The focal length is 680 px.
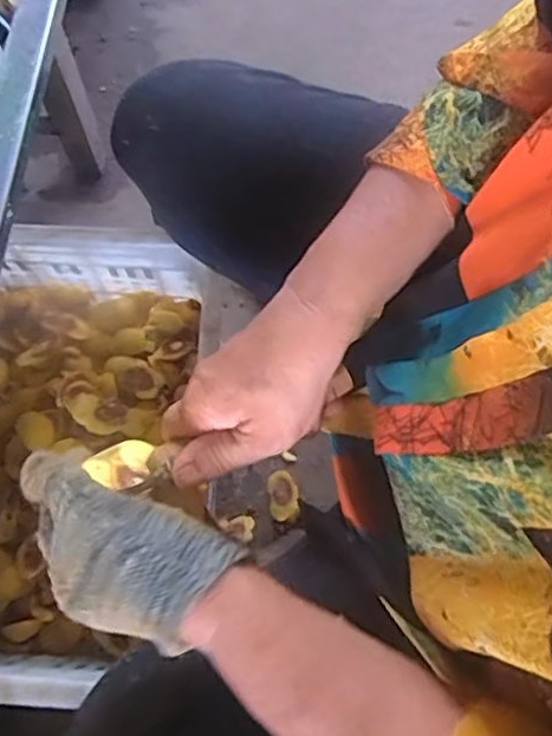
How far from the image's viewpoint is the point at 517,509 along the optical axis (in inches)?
10.18

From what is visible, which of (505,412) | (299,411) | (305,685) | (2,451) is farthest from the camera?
(2,451)

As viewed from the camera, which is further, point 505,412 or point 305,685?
point 305,685

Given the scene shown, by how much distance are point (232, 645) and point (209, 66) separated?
1.270 ft

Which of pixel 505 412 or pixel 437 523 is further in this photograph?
pixel 437 523

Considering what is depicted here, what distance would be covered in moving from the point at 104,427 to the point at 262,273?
20.5cm

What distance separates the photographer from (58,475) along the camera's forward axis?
329 mm

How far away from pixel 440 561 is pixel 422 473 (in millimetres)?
41

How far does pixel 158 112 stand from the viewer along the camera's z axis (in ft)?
1.552

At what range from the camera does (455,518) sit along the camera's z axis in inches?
12.19

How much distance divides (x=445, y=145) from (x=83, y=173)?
2.270ft

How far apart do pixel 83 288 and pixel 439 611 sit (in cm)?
48.9

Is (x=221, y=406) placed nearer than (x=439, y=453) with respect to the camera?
No

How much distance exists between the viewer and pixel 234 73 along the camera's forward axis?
485mm

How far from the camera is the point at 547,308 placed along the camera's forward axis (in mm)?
244

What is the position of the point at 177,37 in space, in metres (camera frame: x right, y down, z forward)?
(-0.144, -0.484, 0.934)

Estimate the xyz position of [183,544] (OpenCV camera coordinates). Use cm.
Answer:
(-4.3, 7.7, 31.9)

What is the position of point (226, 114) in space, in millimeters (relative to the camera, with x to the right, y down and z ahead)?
(-36, -184, 470)

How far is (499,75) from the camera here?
1.018 feet

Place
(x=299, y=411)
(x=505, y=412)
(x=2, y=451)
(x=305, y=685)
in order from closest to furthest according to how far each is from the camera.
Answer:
1. (x=505, y=412)
2. (x=305, y=685)
3. (x=299, y=411)
4. (x=2, y=451)

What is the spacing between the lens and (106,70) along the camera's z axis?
92.4 centimetres

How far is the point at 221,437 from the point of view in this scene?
13.54 inches

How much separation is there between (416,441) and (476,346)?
0.175 ft
